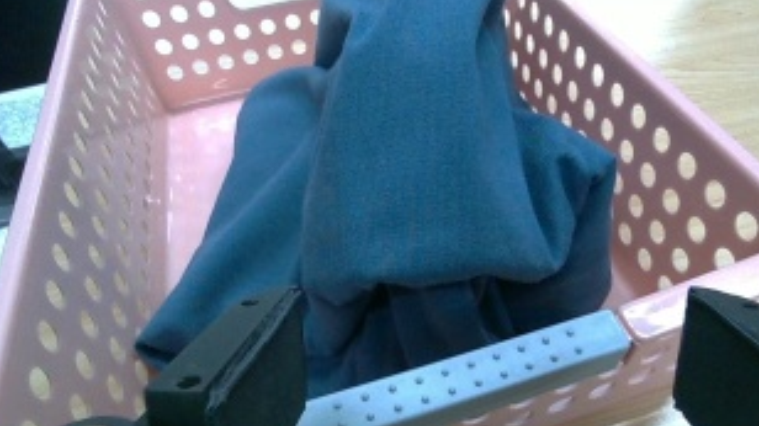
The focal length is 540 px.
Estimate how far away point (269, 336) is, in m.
0.08
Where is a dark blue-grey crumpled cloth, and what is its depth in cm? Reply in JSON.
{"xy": [442, 176], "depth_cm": 13.4}
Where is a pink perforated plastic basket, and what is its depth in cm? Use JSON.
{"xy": [713, 200], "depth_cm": 17.1}
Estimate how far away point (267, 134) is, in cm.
24.7
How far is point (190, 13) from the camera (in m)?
0.30
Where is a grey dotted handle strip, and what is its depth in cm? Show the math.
Location: (466, 385)
Edge pixels: (445, 360), (463, 417)
Size in the image = √((463 − 445)² + (417 − 360)²) = 60 px
Physical size ≈ 1.3 cm
Depth = focal length × physical size / size in the image = 540 × 1.3 / 60 = 11.7 cm
